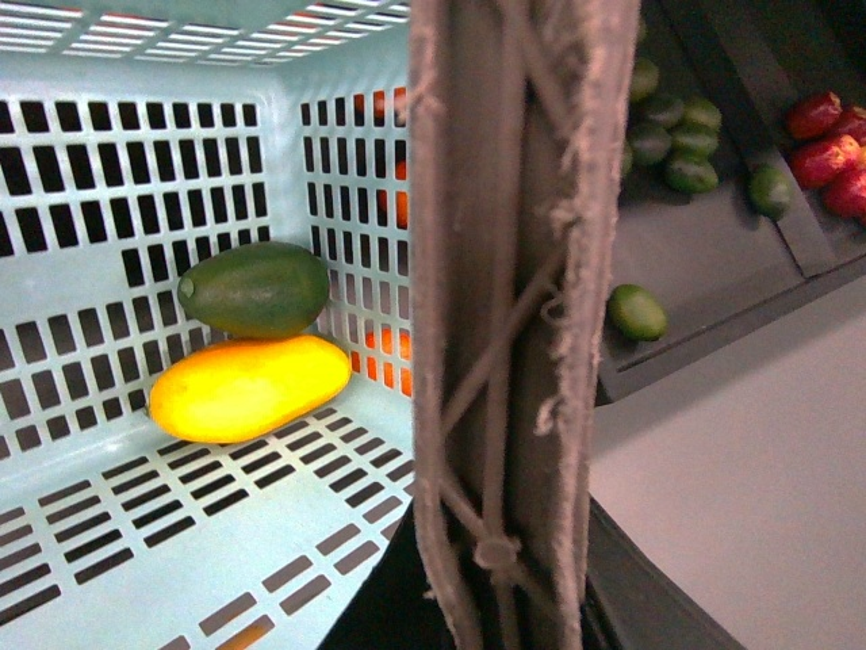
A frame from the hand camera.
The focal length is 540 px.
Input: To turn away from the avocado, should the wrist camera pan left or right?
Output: right
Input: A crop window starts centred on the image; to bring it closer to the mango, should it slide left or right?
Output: left
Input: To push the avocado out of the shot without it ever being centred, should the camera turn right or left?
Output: right
